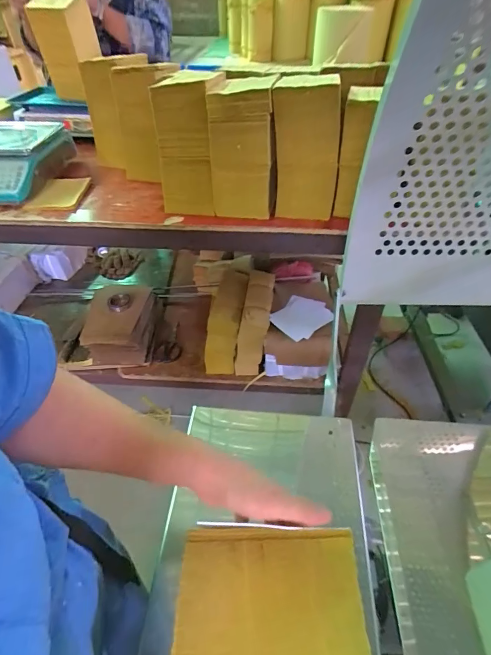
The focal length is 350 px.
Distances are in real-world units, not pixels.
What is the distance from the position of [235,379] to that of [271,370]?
0.115 m

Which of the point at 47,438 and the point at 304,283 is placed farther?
the point at 304,283

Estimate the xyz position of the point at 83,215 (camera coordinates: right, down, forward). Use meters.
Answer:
(-0.364, -0.251, 0.794)

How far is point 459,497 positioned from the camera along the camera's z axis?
3.091 feet

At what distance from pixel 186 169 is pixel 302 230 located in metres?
0.281

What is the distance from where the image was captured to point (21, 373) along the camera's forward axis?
0.271m

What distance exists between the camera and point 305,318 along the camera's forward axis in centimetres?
102.7

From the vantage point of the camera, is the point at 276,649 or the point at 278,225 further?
the point at 278,225

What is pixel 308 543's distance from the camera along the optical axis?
1.113 feet

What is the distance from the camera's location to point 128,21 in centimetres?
110.2

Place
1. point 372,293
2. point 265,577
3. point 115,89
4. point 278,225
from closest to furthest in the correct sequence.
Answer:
point 265,577 < point 372,293 < point 278,225 < point 115,89

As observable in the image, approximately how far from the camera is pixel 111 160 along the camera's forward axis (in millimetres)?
1091

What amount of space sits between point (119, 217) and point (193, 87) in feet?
0.980

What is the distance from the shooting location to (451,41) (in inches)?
14.51

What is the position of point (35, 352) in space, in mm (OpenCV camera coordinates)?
(-170, 20, 284)

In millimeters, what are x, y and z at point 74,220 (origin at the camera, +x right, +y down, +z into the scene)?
(-377, -237, 779)

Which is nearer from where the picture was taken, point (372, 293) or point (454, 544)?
point (372, 293)

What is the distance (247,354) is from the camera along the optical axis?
3.429 feet

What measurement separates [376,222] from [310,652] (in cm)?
53.7

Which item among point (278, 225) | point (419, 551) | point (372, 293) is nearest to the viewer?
point (372, 293)

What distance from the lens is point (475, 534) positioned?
0.902m

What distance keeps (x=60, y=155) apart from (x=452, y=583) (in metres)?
1.537

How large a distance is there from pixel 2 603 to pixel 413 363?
5.361 feet
